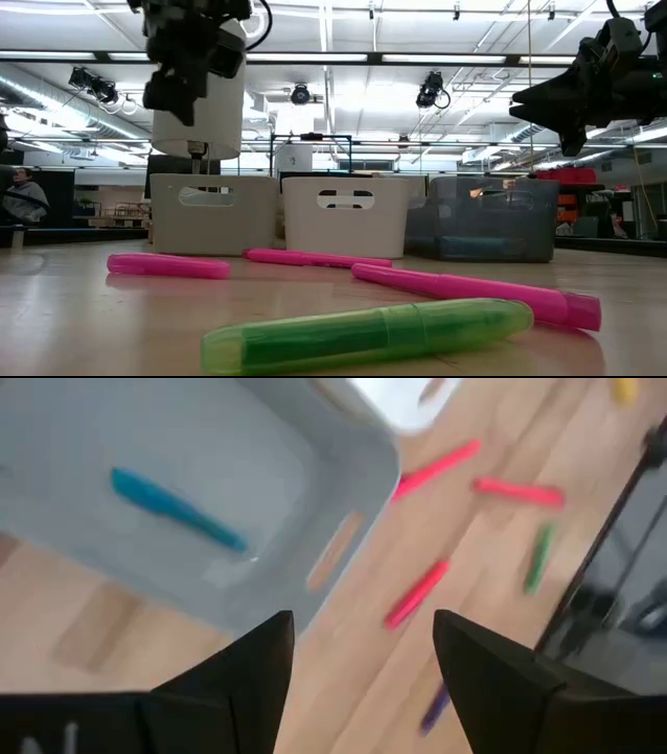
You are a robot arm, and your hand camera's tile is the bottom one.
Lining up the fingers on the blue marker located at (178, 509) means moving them four inches left and one inch up.
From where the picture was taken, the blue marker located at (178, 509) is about nine inches away.
